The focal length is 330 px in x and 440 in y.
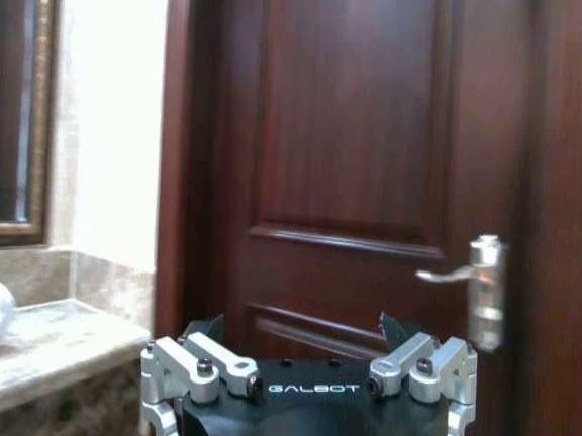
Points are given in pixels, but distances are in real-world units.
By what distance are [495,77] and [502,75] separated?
0.010 metres

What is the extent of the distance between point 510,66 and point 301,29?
1.383 ft

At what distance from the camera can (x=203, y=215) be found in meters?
0.847

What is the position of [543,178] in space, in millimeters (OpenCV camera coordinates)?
(347, -41, 460)

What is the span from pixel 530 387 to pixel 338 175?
419mm

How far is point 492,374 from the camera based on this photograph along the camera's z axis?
1.869 ft

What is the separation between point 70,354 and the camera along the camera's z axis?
0.690 meters

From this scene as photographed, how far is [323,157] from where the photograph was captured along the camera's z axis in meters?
0.731

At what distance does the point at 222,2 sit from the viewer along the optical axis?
860 millimetres

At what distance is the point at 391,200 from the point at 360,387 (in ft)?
1.834

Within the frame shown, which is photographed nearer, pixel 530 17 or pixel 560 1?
pixel 560 1

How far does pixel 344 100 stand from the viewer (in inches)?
27.97

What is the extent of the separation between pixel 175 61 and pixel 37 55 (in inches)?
16.35

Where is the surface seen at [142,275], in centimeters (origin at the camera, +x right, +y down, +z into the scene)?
(-37.9, 10.9, 84.0)

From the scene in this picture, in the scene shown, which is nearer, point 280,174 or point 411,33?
point 411,33

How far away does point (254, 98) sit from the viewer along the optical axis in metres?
0.819

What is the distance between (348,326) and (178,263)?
1.346 ft

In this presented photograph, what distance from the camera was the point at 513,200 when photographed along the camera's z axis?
1.813 feet

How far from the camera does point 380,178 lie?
672 mm

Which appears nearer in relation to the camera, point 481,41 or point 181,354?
point 181,354

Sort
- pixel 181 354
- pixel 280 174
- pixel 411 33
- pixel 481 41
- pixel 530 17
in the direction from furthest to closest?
pixel 280 174 > pixel 411 33 > pixel 481 41 > pixel 530 17 > pixel 181 354

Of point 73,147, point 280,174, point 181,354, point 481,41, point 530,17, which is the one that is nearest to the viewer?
point 181,354

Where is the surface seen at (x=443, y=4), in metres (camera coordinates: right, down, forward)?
(0.284, -0.300, 0.620)
